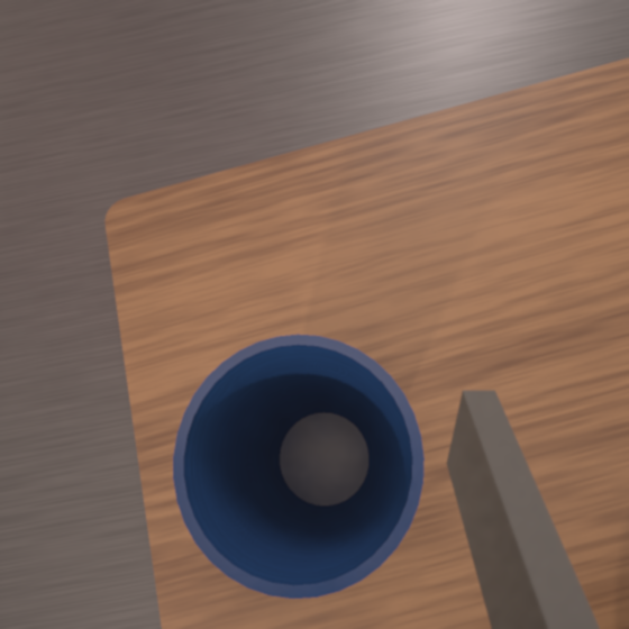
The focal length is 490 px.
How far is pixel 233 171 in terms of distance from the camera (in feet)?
0.931

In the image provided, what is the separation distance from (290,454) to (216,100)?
21.4 centimetres

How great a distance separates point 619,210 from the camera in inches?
10.06

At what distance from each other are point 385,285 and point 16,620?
237mm

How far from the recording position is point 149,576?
22.8cm

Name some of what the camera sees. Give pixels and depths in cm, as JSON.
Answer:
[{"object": "cup", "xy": [298, 466], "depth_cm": 23.0}]

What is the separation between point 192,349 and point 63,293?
0.084m

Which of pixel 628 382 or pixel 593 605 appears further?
pixel 628 382

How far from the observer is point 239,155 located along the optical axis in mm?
288

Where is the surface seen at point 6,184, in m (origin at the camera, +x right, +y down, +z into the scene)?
(-0.186, -0.078, 0.298)

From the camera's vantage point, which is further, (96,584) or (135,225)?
(135,225)

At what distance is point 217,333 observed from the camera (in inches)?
10.11

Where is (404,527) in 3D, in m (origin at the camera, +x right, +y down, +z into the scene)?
(0.023, 0.054, 0.125)

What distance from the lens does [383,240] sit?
10.35 inches

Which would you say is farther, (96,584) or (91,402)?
(91,402)

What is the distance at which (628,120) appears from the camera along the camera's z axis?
270 mm

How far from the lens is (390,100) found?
28.9 cm

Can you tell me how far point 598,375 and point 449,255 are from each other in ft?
0.297
